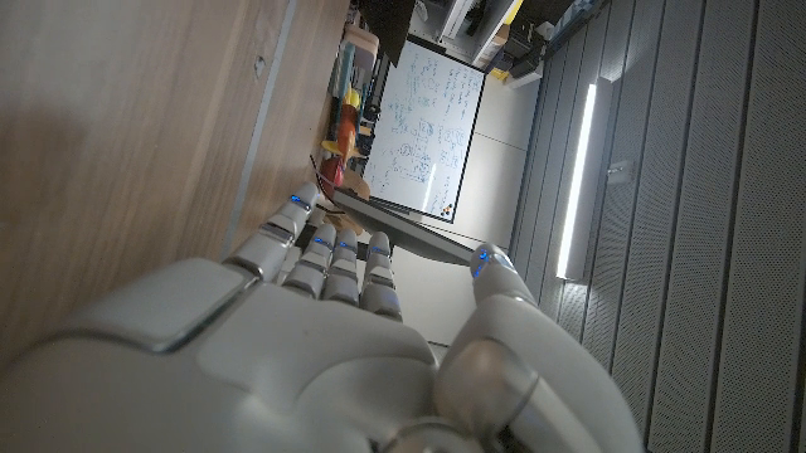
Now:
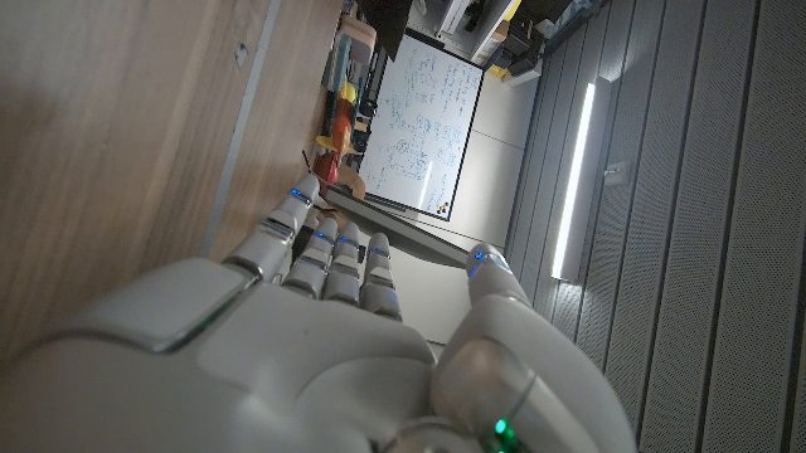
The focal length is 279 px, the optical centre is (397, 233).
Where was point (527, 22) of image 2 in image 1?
[527, 24]
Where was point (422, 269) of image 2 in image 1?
[427, 271]
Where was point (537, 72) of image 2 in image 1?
[538, 74]
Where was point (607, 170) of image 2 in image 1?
[610, 169]
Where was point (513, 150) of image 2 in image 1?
[516, 151]
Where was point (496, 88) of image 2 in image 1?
[498, 91]
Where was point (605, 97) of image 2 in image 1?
[606, 97]
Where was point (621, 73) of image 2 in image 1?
[622, 73]
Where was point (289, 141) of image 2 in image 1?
[298, 146]
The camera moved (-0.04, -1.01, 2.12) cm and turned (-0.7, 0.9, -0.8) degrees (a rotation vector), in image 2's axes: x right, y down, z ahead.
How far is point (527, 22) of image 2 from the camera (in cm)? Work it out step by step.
Match in image 1: (527, 24)
Lens distortion: small, but non-square pixels can throw off triangulation
Depth ≈ 208.8 cm
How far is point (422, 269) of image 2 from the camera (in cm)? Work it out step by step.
Match in image 1: (427, 271)
Lens distortion: small
Without the rotation = (427, 271) rotated by (0.7, -0.9, 0.8) degrees = (422, 268)
Shift in y = 268 - 269 = -1 px, too small to triangulate
Depth ≈ 230.5 cm
